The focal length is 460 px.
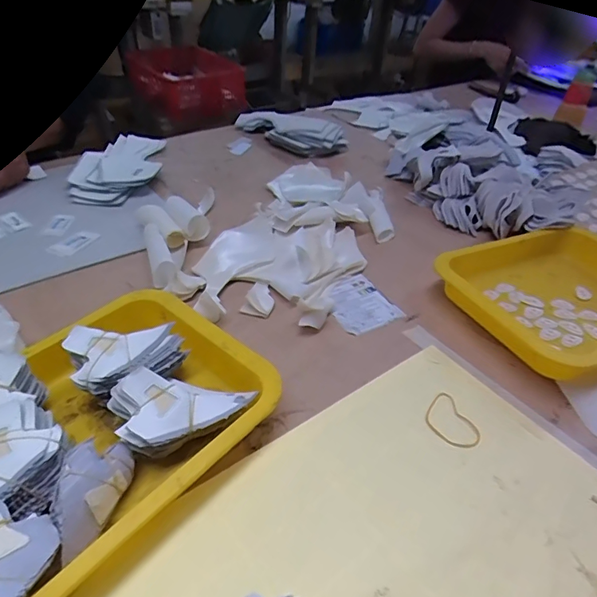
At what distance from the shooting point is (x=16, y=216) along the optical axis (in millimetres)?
612

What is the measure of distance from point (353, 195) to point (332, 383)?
30.8cm

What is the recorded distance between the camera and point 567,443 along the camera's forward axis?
0.39 metres

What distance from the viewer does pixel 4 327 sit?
0.42 metres

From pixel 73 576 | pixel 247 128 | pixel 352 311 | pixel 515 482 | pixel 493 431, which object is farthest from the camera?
pixel 247 128

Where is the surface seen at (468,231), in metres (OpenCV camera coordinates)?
(0.238, -0.093, 0.644)

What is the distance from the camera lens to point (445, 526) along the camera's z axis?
0.33m

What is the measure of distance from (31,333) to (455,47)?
1.39 metres

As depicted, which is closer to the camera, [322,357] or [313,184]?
[322,357]

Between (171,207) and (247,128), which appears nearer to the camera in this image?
(171,207)

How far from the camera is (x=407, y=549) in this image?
1.043 feet

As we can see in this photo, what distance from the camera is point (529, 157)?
0.93 m

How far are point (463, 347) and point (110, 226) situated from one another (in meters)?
0.46

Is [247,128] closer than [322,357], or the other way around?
[322,357]

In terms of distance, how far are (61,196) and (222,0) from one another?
80.89 inches

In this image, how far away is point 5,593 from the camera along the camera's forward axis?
24.5 cm

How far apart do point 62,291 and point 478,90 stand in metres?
1.23

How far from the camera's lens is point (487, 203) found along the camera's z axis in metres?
0.63

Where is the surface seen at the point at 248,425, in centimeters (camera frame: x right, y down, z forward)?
(-3.8, 9.7, 35.0)

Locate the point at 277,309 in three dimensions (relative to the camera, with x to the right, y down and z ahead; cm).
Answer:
(-2.3, 1.2, 50.1)

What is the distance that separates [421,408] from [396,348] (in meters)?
0.08

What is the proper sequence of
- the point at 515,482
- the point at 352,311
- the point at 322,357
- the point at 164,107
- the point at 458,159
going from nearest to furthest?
the point at 515,482 < the point at 322,357 < the point at 352,311 < the point at 458,159 < the point at 164,107

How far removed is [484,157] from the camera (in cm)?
66.6
